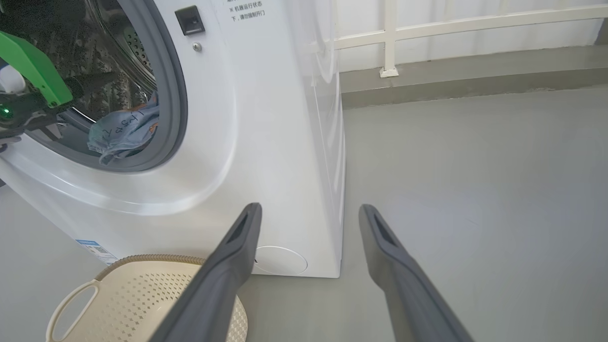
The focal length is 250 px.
Question: Is the spot at column 115, row 53 or is the grey gasket at pixel column 174, row 91 the farther one from the camera?
Answer: The spot at column 115, row 53.

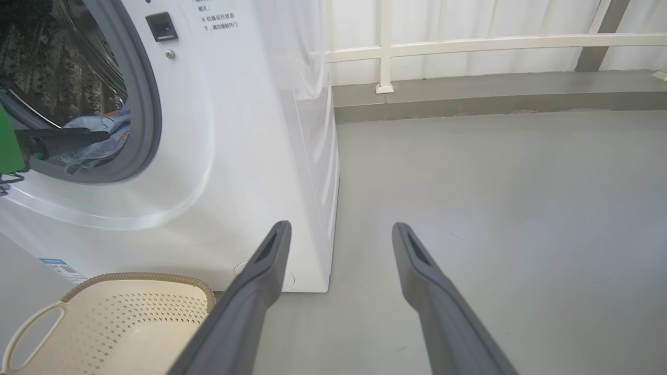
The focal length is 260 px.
Question: Is the washing machine at pixel column 234, row 130 or is the spot at column 531, row 190 the farther one from the camera?
Answer: The spot at column 531, row 190.

